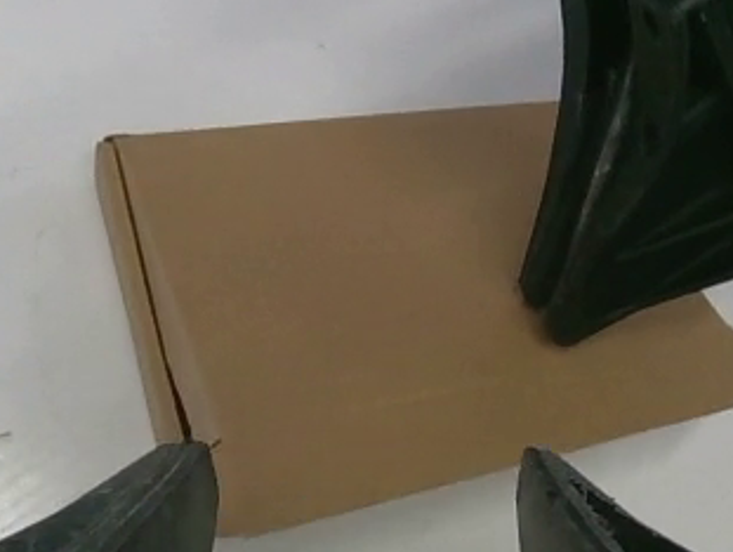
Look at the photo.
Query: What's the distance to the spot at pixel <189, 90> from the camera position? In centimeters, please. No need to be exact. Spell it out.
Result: Thirty-eight centimetres
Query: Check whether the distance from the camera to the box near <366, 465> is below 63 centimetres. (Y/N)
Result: Y
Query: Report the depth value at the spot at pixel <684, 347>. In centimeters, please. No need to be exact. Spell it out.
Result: Thirty-two centimetres
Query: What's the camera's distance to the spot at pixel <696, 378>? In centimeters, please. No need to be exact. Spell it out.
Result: Thirty-one centimetres
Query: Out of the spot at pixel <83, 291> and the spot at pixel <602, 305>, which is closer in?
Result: The spot at pixel <602, 305>
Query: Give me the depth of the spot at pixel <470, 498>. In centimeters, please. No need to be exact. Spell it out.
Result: Thirty-six centimetres
